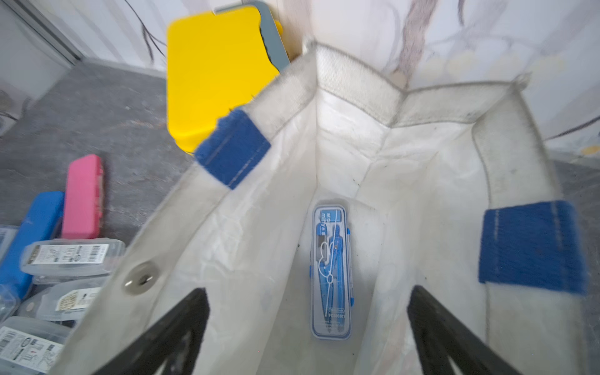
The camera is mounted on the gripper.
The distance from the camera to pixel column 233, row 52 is 11.6 inches.
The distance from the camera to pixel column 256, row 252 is 7.7 inches.
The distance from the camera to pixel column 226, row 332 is 6.9 inches.
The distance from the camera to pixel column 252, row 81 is 10.5 inches.
